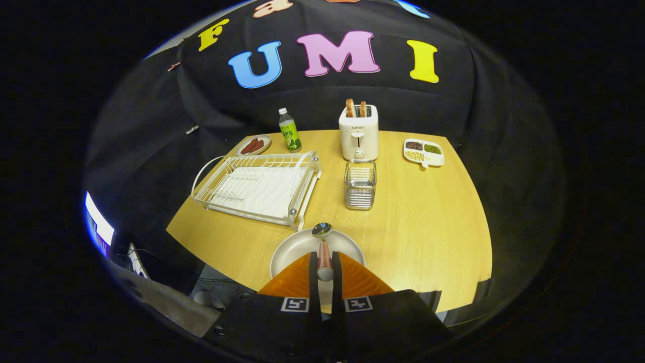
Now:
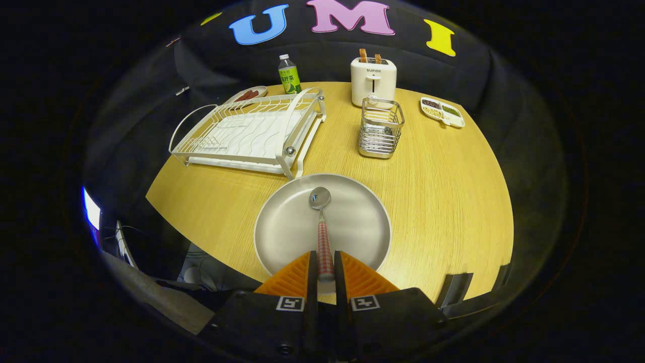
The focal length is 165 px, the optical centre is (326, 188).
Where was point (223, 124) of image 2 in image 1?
[236, 175]
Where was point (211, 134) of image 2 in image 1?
[227, 186]
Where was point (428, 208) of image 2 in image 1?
[399, 246]
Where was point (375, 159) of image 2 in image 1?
[359, 211]
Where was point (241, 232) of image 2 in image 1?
[260, 267]
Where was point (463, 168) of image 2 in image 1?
[436, 206]
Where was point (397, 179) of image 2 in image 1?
[375, 225]
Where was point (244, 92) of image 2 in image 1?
[250, 139]
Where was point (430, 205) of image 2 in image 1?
[401, 243]
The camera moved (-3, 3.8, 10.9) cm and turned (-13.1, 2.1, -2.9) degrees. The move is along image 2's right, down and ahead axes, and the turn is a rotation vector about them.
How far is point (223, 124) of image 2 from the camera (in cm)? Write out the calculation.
Match in image 1: (236, 175)
Lens distortion: too large to triangulate
Depth by eye ≈ 46.5 cm
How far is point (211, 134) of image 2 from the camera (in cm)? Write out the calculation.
Match in image 1: (227, 186)
Lens distortion: too large to triangulate
Depth by eye ≈ 44.6 cm
